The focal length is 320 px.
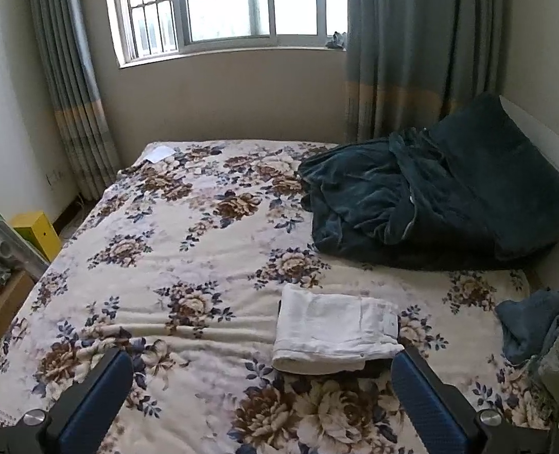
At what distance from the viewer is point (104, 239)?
995 mm

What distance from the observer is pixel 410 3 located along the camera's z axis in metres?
1.118

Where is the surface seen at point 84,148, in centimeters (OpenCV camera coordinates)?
(-125.9, -54.3, 173.5)

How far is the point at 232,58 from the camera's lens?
1.480 meters

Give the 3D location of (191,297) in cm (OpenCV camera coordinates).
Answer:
(-23.4, 18.6, 80.0)

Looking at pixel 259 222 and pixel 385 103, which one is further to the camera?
pixel 385 103

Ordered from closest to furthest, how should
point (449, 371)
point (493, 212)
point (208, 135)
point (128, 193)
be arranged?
1. point (449, 371)
2. point (493, 212)
3. point (128, 193)
4. point (208, 135)

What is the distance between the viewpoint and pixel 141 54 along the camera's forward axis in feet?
5.486

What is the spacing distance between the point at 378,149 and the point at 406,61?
60.4cm

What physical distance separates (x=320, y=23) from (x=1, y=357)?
1983mm

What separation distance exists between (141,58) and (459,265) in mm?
1990

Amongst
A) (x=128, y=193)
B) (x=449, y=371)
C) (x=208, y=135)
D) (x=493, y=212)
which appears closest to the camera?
(x=449, y=371)

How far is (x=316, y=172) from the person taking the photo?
113.4 centimetres

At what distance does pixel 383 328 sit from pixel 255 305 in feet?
1.071

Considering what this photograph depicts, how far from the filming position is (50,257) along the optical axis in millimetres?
1412

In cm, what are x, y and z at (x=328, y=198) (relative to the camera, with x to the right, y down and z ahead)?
(16.5, -9.6, 106.0)

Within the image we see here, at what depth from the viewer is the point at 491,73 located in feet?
4.006

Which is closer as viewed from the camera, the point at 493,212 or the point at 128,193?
the point at 493,212

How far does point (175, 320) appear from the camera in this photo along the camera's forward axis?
2.426ft

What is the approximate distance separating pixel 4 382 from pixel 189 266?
0.675m

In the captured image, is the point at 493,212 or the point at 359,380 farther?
the point at 493,212

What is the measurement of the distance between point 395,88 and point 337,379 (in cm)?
137.4

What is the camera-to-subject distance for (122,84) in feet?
5.286
